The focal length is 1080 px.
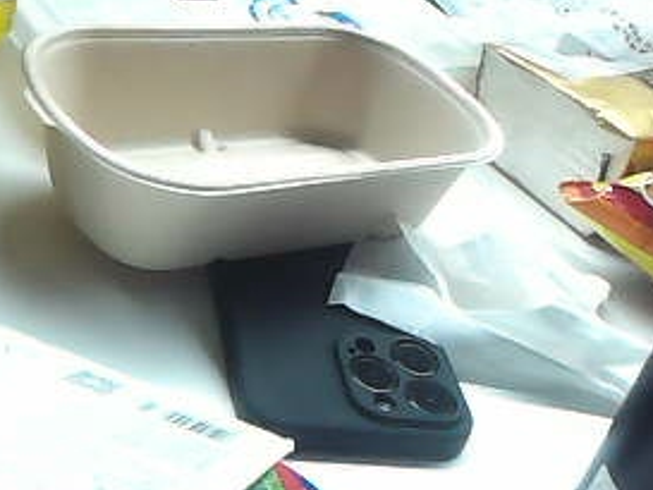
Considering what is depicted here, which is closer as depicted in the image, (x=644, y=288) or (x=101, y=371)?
(x=101, y=371)

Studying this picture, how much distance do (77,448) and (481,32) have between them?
342mm

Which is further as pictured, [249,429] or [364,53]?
[364,53]

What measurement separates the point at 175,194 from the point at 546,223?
21.1cm

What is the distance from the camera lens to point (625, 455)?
32.8cm

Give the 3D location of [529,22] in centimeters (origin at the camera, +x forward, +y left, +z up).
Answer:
(55.1, -10.5, 11.4)

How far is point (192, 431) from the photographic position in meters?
0.303

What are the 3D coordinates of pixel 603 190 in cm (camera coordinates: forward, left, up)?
(46.8, -11.9, 2.4)

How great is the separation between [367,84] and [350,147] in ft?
0.098

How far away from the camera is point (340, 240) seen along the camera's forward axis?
418mm

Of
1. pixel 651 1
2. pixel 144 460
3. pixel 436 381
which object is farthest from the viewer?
pixel 651 1

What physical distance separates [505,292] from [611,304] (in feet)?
0.298

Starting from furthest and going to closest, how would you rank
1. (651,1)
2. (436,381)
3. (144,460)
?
(651,1), (436,381), (144,460)

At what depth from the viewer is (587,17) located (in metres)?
0.565

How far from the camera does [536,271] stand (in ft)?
1.345

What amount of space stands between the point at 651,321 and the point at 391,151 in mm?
132

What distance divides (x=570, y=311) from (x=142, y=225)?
15.7 centimetres

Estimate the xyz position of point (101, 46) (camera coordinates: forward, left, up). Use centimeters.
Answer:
(41.4, 8.7, 7.7)

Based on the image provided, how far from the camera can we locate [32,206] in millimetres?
410

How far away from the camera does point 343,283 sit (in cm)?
40.3

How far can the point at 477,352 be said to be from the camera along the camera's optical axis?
0.400m

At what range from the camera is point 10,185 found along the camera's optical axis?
1.363 ft
